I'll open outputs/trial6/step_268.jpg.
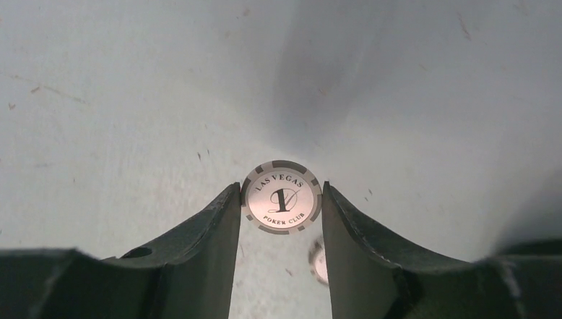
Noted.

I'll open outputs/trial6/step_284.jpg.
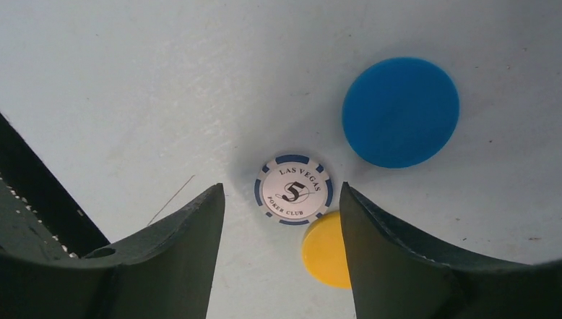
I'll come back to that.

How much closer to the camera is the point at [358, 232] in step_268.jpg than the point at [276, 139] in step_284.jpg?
6.3 cm
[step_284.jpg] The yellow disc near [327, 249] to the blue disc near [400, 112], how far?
8.2 cm
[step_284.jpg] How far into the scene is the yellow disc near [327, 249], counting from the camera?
16.9 cm
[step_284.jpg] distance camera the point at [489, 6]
12.0 cm
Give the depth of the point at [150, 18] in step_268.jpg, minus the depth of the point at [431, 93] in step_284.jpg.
3.0 cm
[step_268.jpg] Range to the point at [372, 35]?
16.1 cm
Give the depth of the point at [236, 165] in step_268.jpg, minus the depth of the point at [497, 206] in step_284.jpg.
3.6 cm
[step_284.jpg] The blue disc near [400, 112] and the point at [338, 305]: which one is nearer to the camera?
the blue disc near [400, 112]
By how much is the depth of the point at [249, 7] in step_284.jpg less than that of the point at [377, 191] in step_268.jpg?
6.6 cm
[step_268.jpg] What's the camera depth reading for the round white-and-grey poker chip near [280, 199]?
15.2 cm
